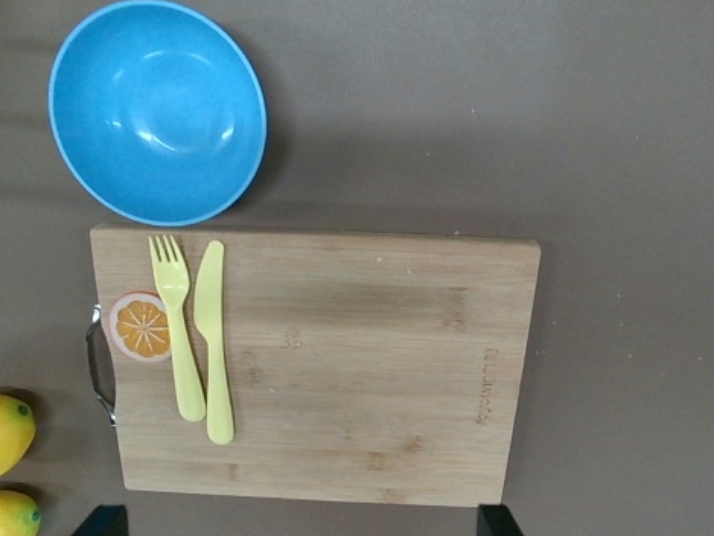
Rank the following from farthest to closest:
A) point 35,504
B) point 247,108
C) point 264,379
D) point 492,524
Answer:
point 35,504
point 264,379
point 247,108
point 492,524

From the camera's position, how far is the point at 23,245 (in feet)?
1.46

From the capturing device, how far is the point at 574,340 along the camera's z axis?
46.6 centimetres

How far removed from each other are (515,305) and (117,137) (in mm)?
304

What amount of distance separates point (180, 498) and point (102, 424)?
98mm

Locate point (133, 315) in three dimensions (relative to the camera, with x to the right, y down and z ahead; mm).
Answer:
(-171, 37, 444)

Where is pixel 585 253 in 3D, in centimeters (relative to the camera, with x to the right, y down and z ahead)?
(16.9, -1.0, 44.3)

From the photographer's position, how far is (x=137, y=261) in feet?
1.42

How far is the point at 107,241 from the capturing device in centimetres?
42.9

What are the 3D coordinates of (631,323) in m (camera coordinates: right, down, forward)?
(0.213, 0.043, 0.461)

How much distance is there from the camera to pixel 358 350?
0.45 metres

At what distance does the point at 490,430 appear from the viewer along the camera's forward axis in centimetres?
47.6

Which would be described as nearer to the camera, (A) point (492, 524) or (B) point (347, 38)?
(A) point (492, 524)

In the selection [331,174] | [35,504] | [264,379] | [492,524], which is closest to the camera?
[492,524]

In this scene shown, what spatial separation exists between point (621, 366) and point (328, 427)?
241 millimetres

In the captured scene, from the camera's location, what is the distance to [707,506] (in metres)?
0.52

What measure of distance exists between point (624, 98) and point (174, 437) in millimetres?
428

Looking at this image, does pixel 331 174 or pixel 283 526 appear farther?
pixel 283 526

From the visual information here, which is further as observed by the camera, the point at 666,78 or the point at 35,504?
the point at 35,504

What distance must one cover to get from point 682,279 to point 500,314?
0.463 feet

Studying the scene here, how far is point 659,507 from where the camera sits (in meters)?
0.52

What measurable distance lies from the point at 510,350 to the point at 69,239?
0.35 metres

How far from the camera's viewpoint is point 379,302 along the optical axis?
17.38 inches
